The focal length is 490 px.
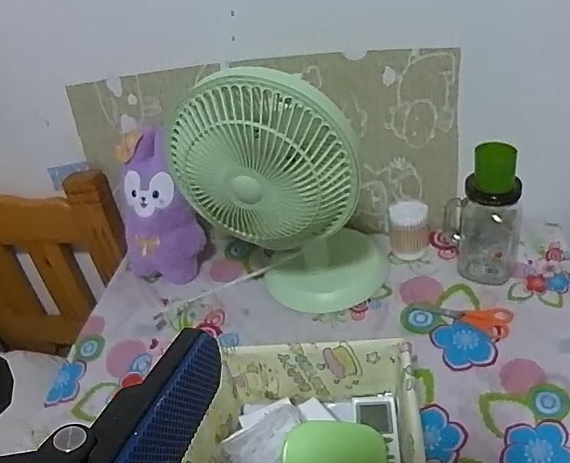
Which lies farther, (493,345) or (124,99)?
(124,99)

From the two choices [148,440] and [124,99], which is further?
[124,99]

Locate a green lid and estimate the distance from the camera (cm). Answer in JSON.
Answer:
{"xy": [496, 167], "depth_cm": 52.4}

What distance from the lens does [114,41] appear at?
65.5 centimetres

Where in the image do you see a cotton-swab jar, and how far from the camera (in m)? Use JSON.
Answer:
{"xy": [410, 229], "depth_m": 0.655}

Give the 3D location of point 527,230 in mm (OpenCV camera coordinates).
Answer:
(367, 1, 688)

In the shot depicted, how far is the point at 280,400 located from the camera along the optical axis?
47.9cm

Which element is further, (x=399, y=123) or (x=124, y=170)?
(x=124, y=170)

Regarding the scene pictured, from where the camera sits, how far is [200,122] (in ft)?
1.568

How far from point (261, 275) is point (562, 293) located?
0.422 m

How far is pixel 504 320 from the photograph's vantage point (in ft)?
1.818

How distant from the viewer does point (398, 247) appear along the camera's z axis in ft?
2.261

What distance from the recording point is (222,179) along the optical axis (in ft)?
1.642

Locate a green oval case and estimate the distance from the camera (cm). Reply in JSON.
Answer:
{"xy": [333, 451], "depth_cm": 39.6}

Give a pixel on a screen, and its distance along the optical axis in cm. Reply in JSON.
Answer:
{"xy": [375, 410], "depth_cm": 46.3}

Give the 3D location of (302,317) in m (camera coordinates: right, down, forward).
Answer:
(0.020, 0.111, 0.634)

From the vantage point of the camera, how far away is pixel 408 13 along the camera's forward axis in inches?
22.48

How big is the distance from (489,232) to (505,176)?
0.252 feet

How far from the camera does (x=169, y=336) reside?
64.7cm

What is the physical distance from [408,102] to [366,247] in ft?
0.696

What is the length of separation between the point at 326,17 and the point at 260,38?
9.3cm

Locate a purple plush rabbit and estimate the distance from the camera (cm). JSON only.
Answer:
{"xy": [161, 210], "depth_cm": 68.9}

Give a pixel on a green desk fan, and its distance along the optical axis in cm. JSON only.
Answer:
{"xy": [273, 180], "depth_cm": 48.1}
